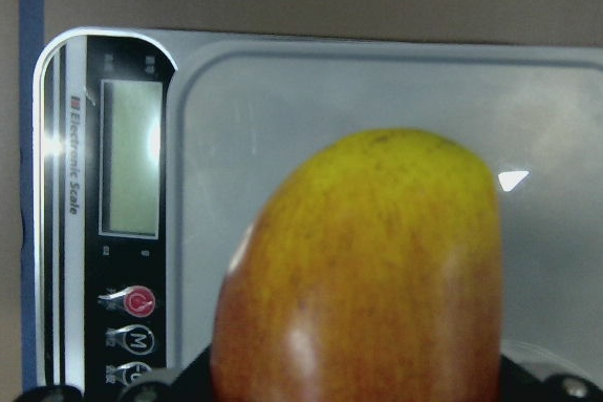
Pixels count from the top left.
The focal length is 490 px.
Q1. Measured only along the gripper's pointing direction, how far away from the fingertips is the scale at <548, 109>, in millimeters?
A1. Approximately 18 millimeters

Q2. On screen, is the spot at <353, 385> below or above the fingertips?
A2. Below

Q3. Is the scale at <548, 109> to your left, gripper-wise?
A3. No

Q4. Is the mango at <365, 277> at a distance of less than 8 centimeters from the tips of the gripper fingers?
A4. Yes

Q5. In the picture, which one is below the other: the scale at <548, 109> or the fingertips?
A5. The fingertips

